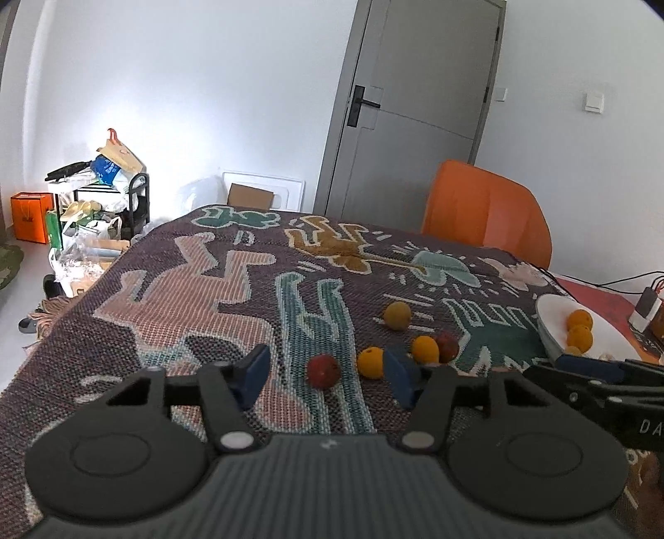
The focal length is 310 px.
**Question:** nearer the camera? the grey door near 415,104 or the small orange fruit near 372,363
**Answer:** The small orange fruit

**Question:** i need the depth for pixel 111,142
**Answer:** ~1310 millimetres

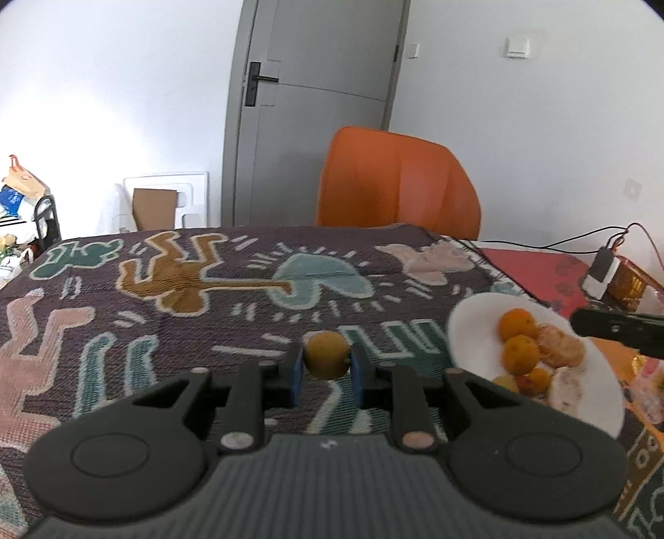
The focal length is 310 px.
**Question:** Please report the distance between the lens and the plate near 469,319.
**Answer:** ~264 millimetres

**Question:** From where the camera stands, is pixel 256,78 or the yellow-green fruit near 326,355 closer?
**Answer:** The yellow-green fruit near 326,355

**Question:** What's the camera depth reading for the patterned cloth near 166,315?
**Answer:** ~246 millimetres

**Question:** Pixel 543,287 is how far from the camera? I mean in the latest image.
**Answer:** ~447 millimetres

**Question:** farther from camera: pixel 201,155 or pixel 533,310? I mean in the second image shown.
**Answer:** Pixel 201,155

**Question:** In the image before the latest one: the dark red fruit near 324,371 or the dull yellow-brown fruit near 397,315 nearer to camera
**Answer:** The dark red fruit

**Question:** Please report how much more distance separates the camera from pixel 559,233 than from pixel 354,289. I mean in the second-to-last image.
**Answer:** ~661 millimetres

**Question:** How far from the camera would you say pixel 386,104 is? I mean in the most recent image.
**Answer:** ~1523 millimetres

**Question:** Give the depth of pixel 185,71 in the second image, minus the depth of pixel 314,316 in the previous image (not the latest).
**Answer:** 845 millimetres

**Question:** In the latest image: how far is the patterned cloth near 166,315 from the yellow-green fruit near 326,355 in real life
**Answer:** ~184 millimetres

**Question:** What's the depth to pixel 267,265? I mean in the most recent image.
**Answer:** ~341 millimetres

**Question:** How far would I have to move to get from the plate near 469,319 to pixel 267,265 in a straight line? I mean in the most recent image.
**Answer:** ~220 millimetres

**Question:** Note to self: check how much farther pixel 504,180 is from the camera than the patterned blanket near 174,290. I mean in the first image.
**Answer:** ~568 millimetres

